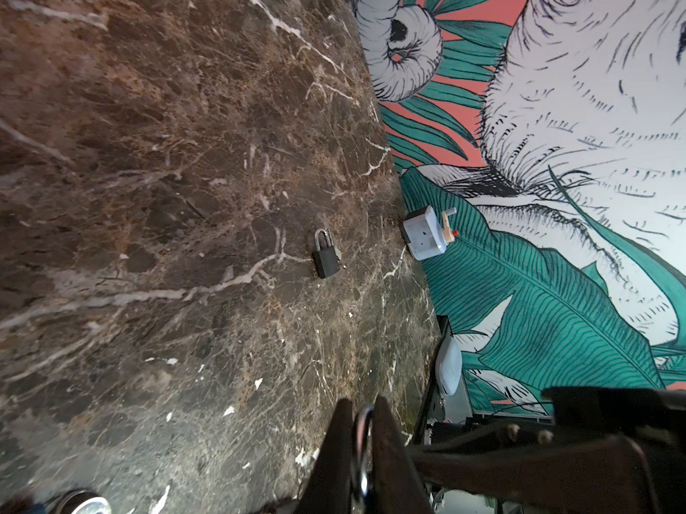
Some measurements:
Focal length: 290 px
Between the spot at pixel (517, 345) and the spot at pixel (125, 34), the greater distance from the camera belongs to the spot at pixel (517, 345).
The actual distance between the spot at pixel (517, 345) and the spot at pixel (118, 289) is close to 75.8 cm.
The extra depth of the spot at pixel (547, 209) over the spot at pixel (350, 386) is 21.5 cm.
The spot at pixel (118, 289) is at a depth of 16.8 cm.
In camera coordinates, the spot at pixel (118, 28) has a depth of 18.7 cm.
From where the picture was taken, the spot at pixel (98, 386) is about 15.5 cm away.
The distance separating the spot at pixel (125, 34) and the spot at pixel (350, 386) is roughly 34.2 cm.
